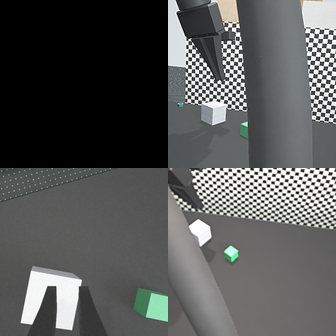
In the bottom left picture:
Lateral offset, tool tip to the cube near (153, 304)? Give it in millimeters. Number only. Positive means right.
91
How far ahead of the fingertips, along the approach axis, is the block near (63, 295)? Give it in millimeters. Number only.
53
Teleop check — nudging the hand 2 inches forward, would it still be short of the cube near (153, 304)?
yes
